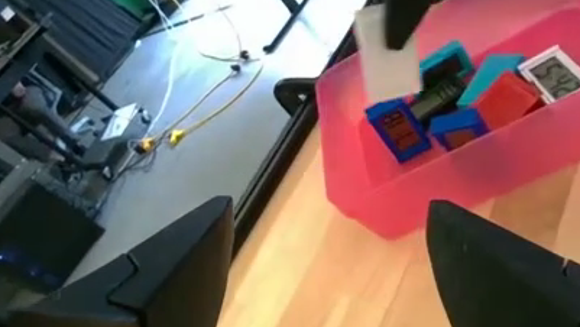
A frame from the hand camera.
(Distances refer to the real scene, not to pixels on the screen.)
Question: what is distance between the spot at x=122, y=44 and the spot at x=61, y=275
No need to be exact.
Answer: The distance is about 2.9 meters.

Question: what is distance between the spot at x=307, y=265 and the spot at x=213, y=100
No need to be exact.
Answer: The distance is about 2.6 meters.

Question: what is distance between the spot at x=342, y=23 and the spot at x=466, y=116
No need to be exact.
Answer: The distance is about 2.3 meters.

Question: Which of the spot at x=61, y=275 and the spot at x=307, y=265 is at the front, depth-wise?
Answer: The spot at x=307, y=265 is nearer the lens.

